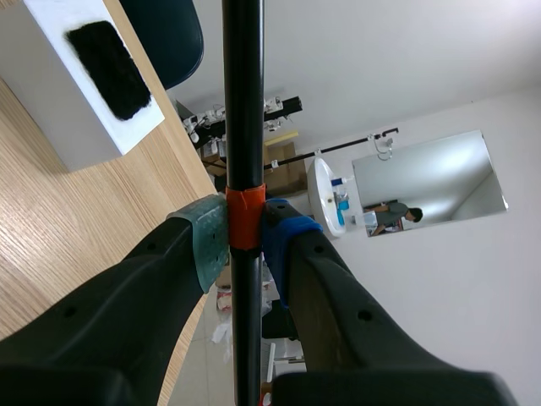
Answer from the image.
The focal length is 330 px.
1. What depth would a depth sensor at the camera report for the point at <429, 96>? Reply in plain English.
Relative to the camera, the point at <429, 96> sits at a depth of 2.28 m.
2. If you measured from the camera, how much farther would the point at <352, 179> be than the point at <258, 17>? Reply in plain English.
The depth of the point at <352, 179> exceeds that of the point at <258, 17> by 2.54 m.
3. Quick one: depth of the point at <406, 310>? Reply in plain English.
From the viewpoint of this photo, the point at <406, 310> is 2.37 m away.
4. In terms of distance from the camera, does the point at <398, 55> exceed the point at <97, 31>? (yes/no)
Yes.
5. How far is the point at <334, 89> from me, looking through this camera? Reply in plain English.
The camera depth at the point at <334, 89> is 2.06 m.
